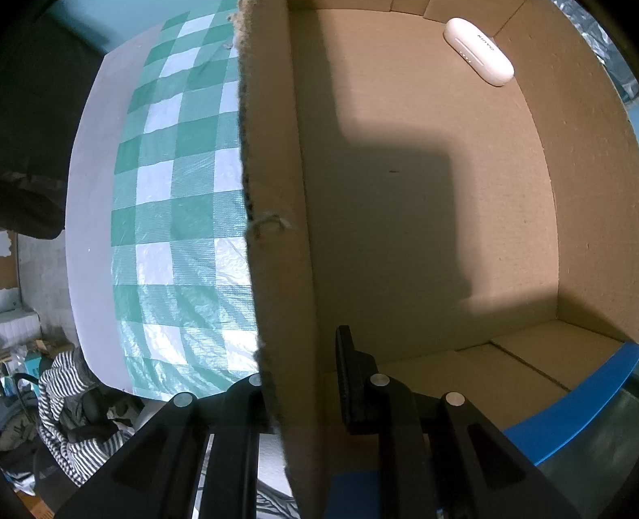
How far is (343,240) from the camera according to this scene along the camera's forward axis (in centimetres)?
14.3

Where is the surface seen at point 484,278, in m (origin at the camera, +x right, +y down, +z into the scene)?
(0.114, 0.012, 0.144)

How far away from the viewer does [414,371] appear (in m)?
0.13

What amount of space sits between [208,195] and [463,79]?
8.57 inches

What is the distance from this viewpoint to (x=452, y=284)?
5.70 inches

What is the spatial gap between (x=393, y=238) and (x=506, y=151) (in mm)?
125

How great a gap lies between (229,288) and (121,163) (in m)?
0.15

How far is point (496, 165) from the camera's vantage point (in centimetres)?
14.0

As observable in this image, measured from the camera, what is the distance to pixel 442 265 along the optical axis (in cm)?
14.4

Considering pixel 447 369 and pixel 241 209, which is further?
pixel 241 209

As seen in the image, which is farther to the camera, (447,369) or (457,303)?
(457,303)

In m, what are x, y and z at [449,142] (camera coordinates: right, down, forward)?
(0.088, -0.080, 0.139)

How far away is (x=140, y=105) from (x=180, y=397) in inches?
9.09

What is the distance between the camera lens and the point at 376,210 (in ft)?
0.46

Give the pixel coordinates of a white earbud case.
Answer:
(478, 51)

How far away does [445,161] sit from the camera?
0.14m

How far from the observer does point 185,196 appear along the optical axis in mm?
150
